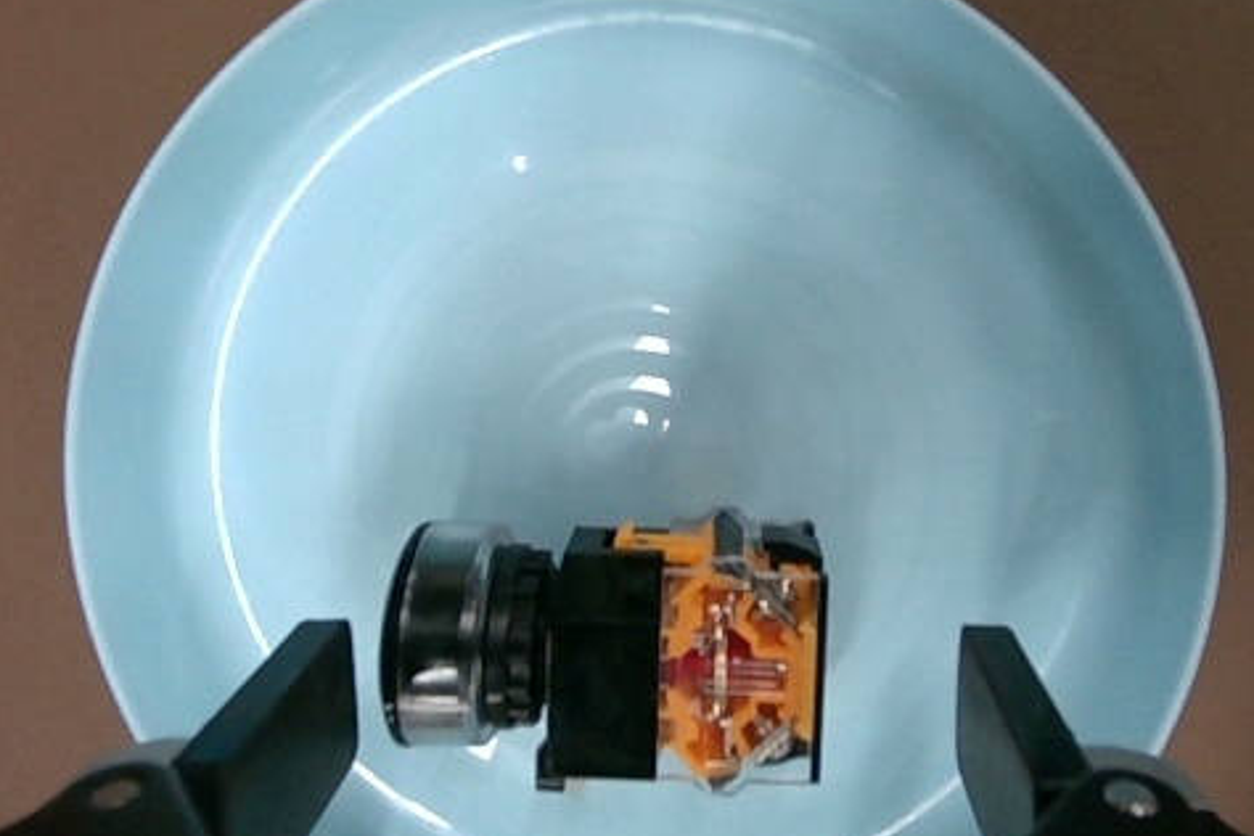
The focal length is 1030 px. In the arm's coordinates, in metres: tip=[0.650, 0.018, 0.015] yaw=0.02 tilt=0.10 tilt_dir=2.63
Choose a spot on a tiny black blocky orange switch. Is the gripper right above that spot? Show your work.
Tiny black blocky orange switch: at (612, 654)
Going straight down, the gripper lands at: (655, 682)
Gap right in the image ≈ -0.005 m
Gap up in the image ≈ 0.009 m
Image right, in the arm's axes = (cos(yaw), sin(yaw)) = (cos(0.02), sin(0.02)) = (1.000, 0.020)
Image up, in the arm's axes = (-sin(yaw), cos(yaw)) = (-0.020, 1.000)
Move = gap right · image right + gap up · image up = -0.005 · (1.000, 0.020) + 0.009 · (-0.020, 1.000) = (-0.005, 0.009) m
New position = tip + move = (0.650, 0.018) + (-0.005, 0.009) = (0.645, 0.027) m
Length of the move = √((-0.005)² + 0.009²) = 0.010 m
Lined up (within 0.02 m)? 0.010 < 0.02, so yes
